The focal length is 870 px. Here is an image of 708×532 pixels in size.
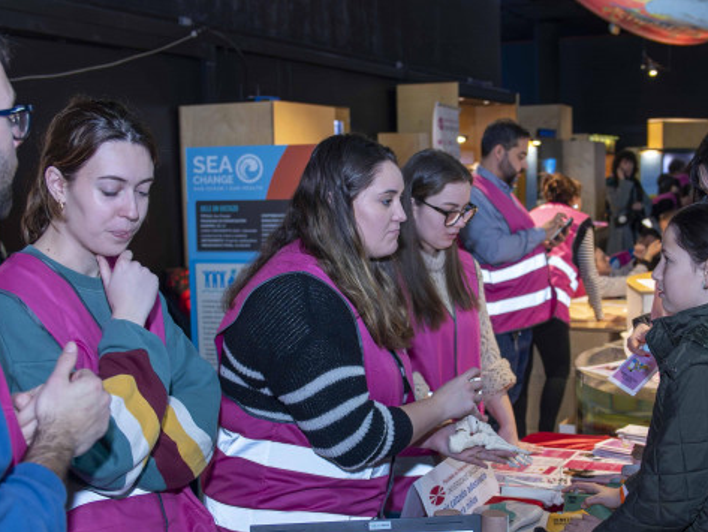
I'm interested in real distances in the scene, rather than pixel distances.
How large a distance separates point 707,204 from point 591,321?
3.42m

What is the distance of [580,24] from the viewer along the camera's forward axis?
16.6 m

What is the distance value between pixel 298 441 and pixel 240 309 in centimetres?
29

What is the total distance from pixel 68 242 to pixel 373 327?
0.60 meters

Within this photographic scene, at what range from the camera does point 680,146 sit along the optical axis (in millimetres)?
12410

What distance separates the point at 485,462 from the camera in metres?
1.97

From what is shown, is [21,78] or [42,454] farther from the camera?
[21,78]

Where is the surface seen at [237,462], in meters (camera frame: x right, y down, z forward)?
(-0.23, 0.40, 1.77)

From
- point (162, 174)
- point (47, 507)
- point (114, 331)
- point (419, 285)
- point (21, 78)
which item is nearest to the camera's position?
point (47, 507)

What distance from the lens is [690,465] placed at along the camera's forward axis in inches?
63.4

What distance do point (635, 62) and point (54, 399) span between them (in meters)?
16.5

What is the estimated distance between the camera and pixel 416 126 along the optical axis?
7.23 meters

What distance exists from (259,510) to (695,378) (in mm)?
893

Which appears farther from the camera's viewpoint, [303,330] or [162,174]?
[162,174]

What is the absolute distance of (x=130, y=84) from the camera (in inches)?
185

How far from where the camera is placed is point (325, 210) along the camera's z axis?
1835 millimetres

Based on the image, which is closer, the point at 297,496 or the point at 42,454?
the point at 42,454

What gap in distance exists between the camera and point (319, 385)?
5.28ft

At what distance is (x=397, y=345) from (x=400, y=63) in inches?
243

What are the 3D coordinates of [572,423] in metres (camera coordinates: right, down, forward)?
(1.31, 0.94, 5.07)

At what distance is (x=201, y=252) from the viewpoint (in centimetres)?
449

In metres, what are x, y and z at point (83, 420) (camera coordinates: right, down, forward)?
(-0.34, 0.20, 1.13)

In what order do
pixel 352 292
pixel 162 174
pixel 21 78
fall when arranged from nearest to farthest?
pixel 352 292
pixel 21 78
pixel 162 174
